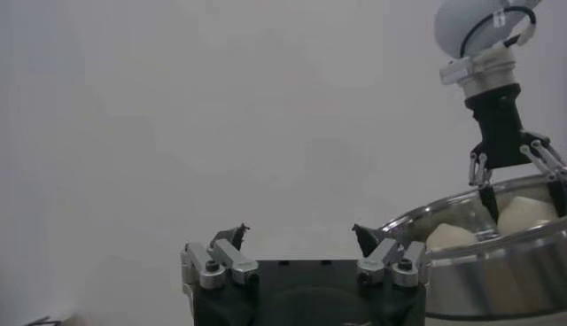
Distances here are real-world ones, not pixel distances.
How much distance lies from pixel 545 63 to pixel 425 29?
1.214 feet

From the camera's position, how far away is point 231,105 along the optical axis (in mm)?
684

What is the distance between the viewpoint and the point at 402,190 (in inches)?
27.88

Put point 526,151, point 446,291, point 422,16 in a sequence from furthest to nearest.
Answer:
point 422,16 > point 526,151 > point 446,291

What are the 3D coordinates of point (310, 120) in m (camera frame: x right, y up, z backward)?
(0.062, 0.106, -0.703)

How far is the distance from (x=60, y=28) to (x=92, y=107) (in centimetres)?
19.8

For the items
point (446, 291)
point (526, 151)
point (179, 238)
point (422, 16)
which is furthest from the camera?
point (422, 16)

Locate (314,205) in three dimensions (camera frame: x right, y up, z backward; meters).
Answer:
(0.068, -0.097, -0.679)

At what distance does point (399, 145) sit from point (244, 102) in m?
0.393

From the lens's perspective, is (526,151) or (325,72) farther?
(325,72)

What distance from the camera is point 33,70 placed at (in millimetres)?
640

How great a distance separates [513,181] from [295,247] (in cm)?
42.9

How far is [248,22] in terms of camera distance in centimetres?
71.0

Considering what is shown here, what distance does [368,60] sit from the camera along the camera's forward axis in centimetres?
74.3

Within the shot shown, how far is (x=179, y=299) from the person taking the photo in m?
0.629

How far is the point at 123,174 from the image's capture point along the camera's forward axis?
64.5 centimetres

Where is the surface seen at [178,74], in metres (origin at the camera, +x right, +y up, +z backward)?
(-0.248, 0.208, -0.676)

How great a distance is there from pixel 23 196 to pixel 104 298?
27.7cm

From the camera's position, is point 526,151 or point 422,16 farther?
point 422,16

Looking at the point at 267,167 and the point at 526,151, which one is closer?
the point at 526,151

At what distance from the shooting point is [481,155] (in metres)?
0.414

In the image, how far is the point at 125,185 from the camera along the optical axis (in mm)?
643

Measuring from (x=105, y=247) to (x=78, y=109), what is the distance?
313 millimetres
